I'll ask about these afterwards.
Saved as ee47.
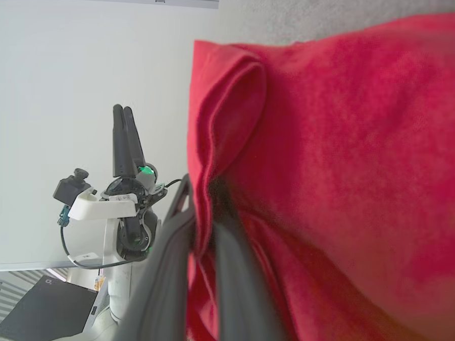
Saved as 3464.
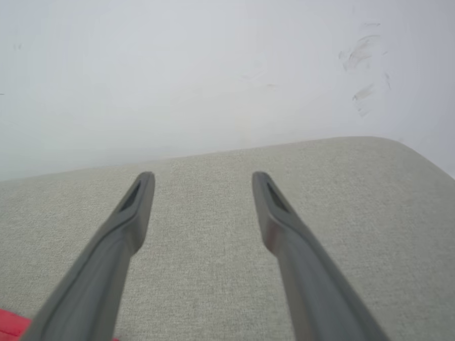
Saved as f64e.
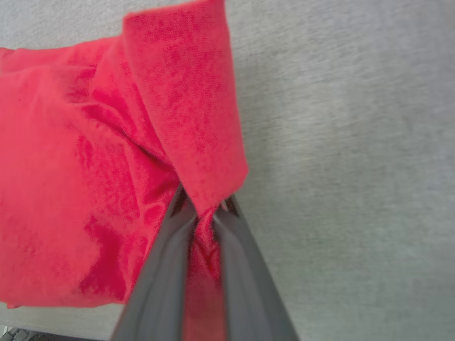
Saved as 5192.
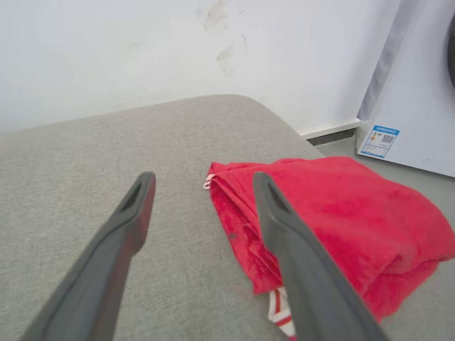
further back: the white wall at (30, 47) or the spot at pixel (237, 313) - The white wall at (30, 47)
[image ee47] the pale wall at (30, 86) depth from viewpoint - 685 mm
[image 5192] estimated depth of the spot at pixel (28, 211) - 224 mm
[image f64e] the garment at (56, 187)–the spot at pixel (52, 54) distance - 94 mm
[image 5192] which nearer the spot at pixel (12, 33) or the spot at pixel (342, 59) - The spot at pixel (12, 33)
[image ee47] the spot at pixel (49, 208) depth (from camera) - 800 mm
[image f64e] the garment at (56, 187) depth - 122 mm
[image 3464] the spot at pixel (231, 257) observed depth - 266 mm
